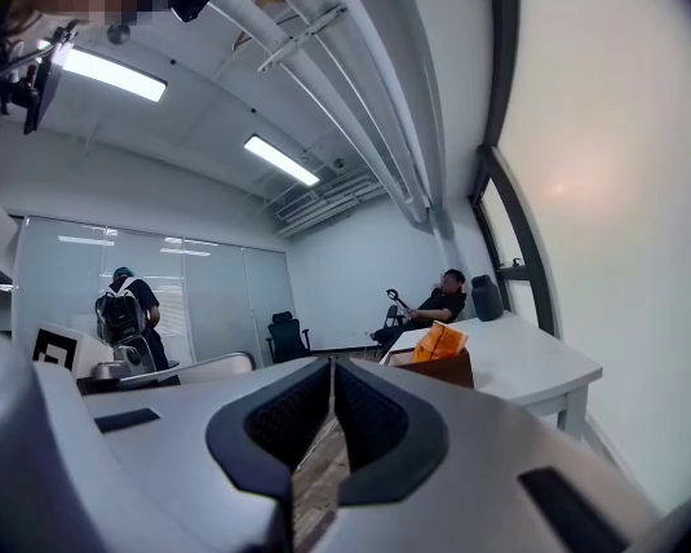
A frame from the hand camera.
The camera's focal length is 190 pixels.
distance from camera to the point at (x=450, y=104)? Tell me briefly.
Looks like 0.69 m.
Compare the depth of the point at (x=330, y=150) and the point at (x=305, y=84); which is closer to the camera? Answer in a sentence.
The point at (x=305, y=84) sits closer.
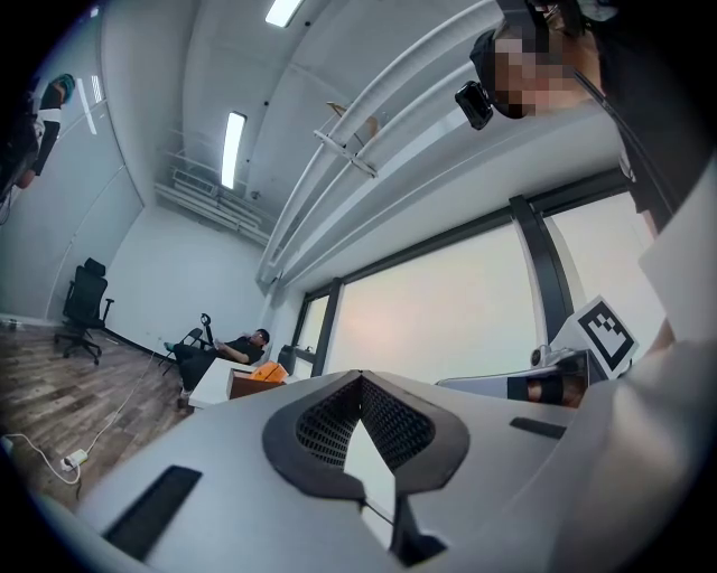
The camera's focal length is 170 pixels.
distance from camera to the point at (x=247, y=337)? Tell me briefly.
Looks like 1.94 m.
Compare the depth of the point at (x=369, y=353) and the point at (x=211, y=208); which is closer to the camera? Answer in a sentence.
The point at (x=369, y=353) sits closer.
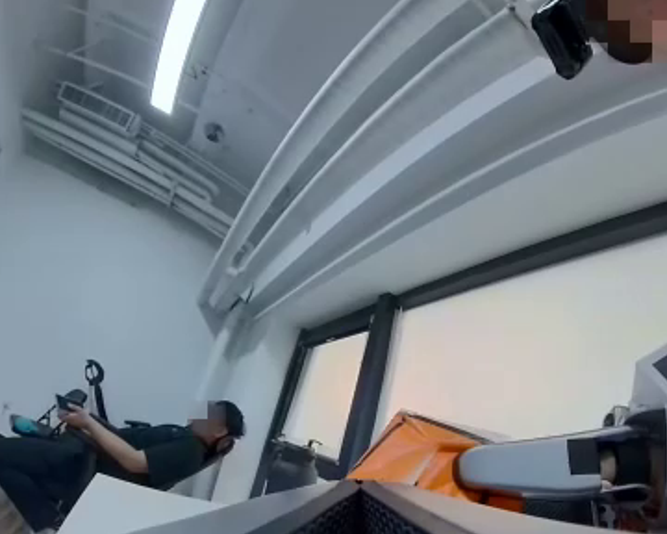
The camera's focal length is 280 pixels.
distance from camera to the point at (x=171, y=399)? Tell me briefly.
Looks like 2.32 m.
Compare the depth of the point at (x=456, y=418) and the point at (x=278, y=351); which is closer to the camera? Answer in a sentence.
The point at (x=456, y=418) sits closer.
